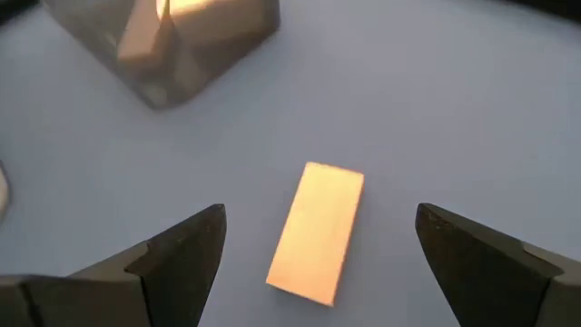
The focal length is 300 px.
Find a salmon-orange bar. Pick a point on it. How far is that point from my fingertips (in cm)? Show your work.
Where the fingertips would meet: at (319, 216), depth ≈ 10.9 cm
Salmon-orange bar: at (317, 232), depth ≈ 13.0 cm
Forward = object depth − fingertip depth = 13.0 − 10.9 = 2.1 cm
Right of the fingertips ≈ 0.1 cm
Down from the fingertips ≈ 1.1 cm
Total distance = √(forward² + right² + down²) = √(2.1² + 0.1² + 1.1²) = 2.4 cm
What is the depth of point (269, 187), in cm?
16.3
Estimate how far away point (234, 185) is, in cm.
16.7
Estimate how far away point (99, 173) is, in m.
0.185
